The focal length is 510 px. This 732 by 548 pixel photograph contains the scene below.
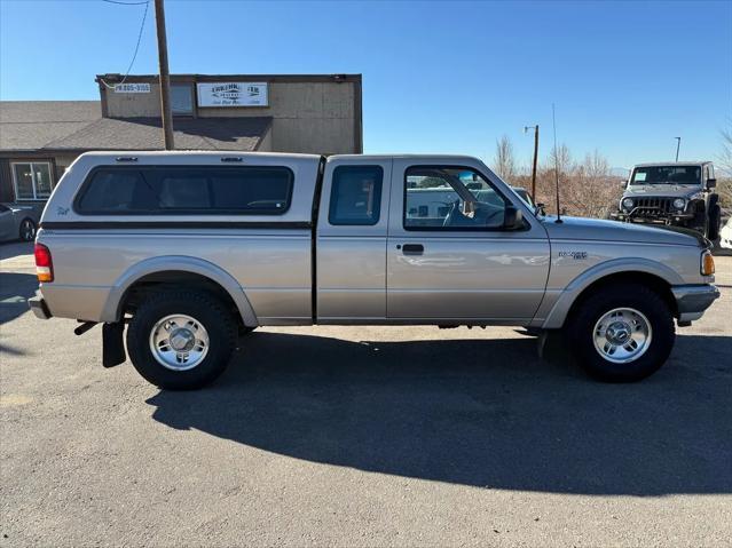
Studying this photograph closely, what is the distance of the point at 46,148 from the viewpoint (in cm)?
1961

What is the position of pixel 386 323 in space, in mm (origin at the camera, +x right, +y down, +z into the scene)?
(181, 432, 4504)

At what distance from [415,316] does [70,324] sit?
4.82 m

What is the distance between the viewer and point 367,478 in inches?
121

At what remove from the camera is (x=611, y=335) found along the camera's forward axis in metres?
4.49

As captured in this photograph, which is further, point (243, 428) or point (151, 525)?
point (243, 428)

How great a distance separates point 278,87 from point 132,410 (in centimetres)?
2113

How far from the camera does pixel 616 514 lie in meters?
2.71

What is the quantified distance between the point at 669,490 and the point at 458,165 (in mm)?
2773

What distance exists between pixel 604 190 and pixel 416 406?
27603mm

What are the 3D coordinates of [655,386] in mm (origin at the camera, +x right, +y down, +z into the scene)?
(2498, 968, 4427)

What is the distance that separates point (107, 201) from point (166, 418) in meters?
1.85

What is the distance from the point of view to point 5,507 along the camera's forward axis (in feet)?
9.27

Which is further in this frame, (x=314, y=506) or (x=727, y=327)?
(x=727, y=327)

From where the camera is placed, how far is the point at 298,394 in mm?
4329

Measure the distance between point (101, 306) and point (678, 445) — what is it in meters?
4.45

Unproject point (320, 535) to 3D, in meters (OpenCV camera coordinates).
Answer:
(-0.23, 1.31, 2.56)

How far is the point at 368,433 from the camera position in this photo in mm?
3627

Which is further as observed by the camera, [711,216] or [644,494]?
[711,216]

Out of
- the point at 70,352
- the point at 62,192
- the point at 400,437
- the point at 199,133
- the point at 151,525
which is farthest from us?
the point at 199,133

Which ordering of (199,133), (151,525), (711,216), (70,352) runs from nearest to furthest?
1. (151,525)
2. (70,352)
3. (711,216)
4. (199,133)

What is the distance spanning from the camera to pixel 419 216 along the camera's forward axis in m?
4.33

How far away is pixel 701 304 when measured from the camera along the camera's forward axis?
14.3 feet
